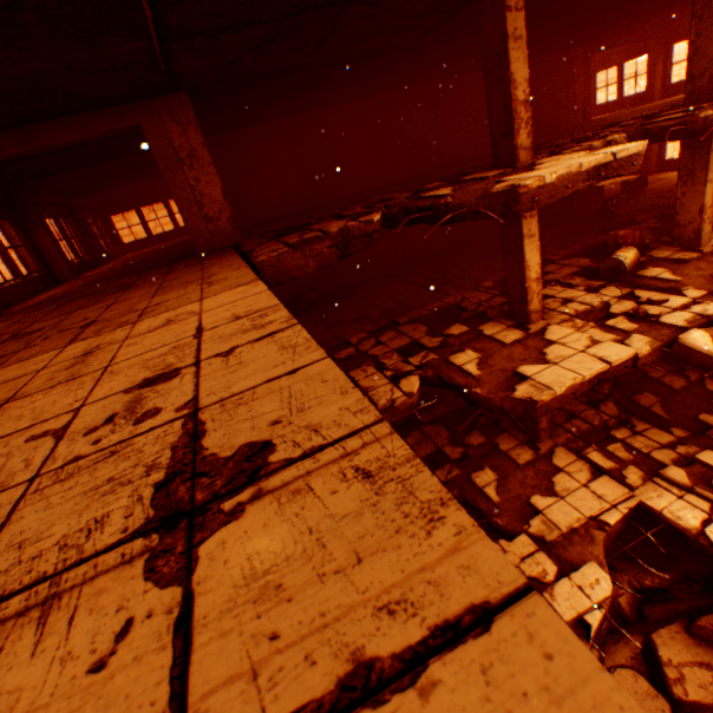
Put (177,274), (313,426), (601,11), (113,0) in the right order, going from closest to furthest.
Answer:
1. (313,426)
2. (113,0)
3. (177,274)
4. (601,11)

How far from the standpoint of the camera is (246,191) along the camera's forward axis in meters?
12.0

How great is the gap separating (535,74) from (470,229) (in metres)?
6.00

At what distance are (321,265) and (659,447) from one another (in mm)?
8324

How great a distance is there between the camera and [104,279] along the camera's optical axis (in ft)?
28.7

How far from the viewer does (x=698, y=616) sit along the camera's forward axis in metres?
6.65

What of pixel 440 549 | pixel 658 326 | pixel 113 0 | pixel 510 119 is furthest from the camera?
pixel 658 326

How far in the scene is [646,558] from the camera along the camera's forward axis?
8101 mm

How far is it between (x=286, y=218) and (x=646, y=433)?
10755 mm

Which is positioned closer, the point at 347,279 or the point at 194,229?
the point at 194,229

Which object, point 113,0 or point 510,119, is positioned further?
point 510,119

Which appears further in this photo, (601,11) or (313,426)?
(601,11)

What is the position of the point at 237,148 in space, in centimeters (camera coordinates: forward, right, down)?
(1151, -361, -636)

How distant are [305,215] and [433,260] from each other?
597cm

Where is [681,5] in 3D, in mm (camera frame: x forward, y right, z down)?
(11751, 10362, -11194)

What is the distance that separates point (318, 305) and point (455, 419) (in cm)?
597

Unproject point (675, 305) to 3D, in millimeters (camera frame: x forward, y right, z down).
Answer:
(6877, 5903, -954)

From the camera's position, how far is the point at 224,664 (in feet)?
2.01

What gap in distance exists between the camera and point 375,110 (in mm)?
12517

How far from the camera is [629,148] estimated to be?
463 centimetres

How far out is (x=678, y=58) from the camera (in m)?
51.8

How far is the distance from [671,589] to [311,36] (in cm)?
1191

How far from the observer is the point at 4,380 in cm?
268
